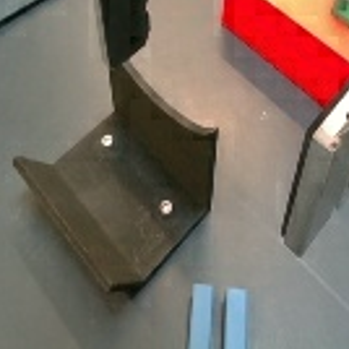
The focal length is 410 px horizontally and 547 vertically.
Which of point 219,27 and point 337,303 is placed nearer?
point 337,303

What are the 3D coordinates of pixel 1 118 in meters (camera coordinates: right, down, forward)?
(-0.166, -0.040, 0.395)

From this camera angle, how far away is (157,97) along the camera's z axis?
0.33m

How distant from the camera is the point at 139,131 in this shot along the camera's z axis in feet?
1.20

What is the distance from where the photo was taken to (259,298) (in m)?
0.30

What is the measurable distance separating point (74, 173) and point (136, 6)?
209 mm

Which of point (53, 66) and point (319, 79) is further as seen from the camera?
point (53, 66)

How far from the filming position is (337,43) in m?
0.37

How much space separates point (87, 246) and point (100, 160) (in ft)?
0.28

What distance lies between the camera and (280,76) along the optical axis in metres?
0.42

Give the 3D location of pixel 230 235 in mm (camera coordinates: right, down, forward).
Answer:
(46, 38, 332)

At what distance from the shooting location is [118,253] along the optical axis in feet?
1.02

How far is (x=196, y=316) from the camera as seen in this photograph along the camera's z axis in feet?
0.92

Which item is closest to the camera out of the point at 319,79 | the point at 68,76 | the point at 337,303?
the point at 337,303

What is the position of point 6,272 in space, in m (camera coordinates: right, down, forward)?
(-0.131, 0.057, 0.317)

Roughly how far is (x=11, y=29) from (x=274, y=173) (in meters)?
0.31

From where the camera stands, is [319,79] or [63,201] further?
[319,79]

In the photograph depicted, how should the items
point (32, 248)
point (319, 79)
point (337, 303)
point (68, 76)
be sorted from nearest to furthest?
point (337, 303) < point (32, 248) < point (319, 79) < point (68, 76)

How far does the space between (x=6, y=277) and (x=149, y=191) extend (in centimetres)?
12.4

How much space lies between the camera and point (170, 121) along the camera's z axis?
0.32m

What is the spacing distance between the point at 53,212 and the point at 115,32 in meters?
0.16

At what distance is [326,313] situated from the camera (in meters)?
0.30

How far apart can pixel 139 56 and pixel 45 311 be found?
8.90 inches
